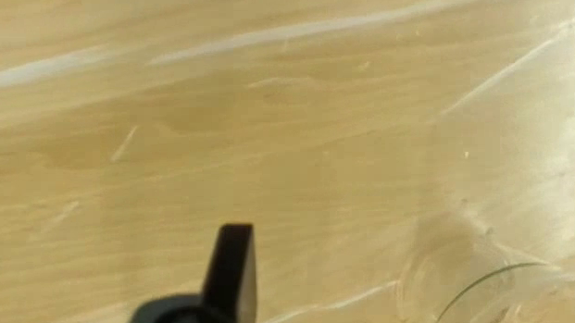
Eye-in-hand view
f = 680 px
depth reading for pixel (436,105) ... 32.2 cm
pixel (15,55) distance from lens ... 29.6 cm
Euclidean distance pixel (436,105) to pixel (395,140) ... 2.5 cm
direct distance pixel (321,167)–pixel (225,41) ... 7.1 cm
